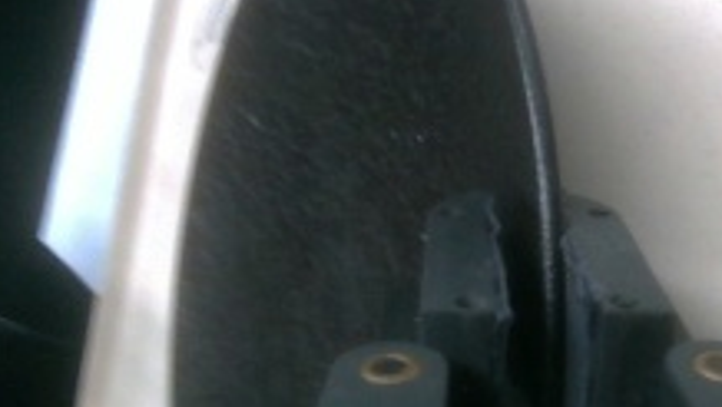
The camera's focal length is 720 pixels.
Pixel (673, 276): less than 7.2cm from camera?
no
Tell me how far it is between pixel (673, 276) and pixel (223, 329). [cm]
15.5
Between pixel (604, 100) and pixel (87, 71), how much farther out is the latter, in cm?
32.8
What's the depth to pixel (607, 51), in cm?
14.0
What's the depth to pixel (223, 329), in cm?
23.9
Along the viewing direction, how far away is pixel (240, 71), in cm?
23.5
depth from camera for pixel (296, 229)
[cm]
21.2
